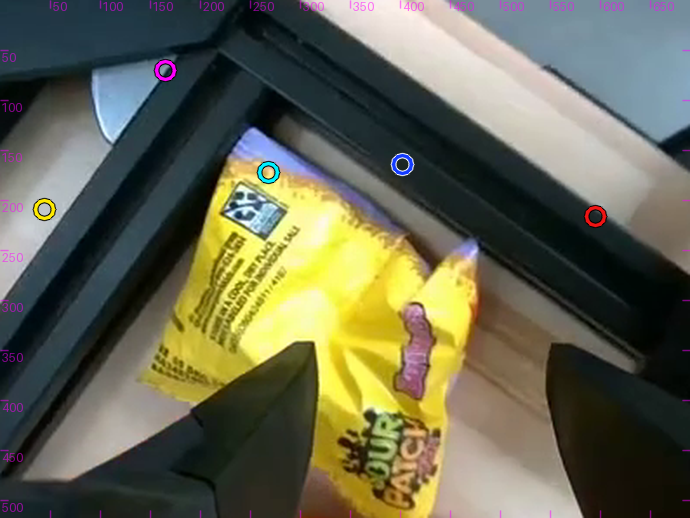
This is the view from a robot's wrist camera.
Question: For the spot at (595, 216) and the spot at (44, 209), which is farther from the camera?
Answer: The spot at (44, 209).

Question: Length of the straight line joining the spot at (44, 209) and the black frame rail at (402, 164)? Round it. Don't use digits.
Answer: Nine centimetres.

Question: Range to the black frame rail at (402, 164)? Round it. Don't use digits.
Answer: Twelve centimetres.

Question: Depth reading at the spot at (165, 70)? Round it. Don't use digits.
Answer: Thirteen centimetres.

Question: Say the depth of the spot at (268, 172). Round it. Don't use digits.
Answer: Thirteen centimetres.

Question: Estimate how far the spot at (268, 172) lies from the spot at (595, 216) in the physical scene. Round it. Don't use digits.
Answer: Seven centimetres.

